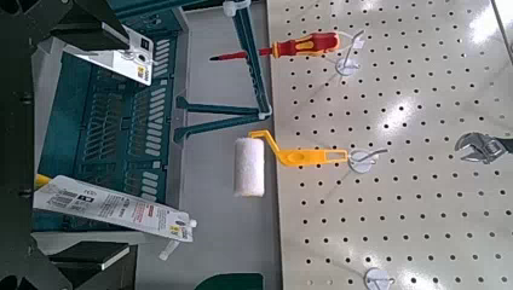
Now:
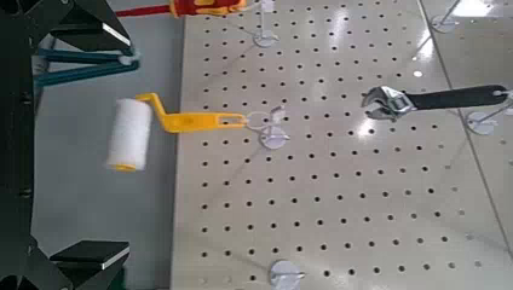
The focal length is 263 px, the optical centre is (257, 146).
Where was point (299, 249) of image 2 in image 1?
[388, 259]
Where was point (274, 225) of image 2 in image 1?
[365, 238]
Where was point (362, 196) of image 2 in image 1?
[443, 215]
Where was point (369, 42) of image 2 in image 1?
[447, 69]
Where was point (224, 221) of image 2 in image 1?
[323, 234]
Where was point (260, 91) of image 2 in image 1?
[346, 118]
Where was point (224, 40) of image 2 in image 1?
[308, 68]
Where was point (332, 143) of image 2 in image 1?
[413, 167]
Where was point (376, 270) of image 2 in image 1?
[458, 279]
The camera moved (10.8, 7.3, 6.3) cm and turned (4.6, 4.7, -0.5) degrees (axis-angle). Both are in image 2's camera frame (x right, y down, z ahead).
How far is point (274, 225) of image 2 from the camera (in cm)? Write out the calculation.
Match in image 1: (365, 238)
Lens distortion: small
Without the rotation = (365, 238) rotated by (-4.6, -4.7, 0.5) degrees = (343, 260)
Disparity in x = 343 - 274 = 69 px
Pixels from centre = 343 - 257 = 86 px
Depth = (focal length · move right - pixels from centre · move ahead) / disparity = (263 · 10.8 - 86 · 6.3) / 69 = (2840.4 - 541.8) / 69 = 2298.6 / 69 = 33.3 cm
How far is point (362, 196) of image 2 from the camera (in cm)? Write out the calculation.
Match in image 1: (443, 215)
Lens distortion: small
Without the rotation = (443, 215) rotated by (-4.6, -4.7, 0.5) degrees = (416, 235)
Disparity in x = 416 - 362 = 54 px
Pixels from centre = 416 - 257 = 159 px
Depth = (focal length · move right - pixels from centre · move ahead) / disparity = (263 · 10.8 - 159 · 6.3) / 54 = (2840.4 - 1001.7) / 54 = 1838.7 / 54 = 34.1 cm
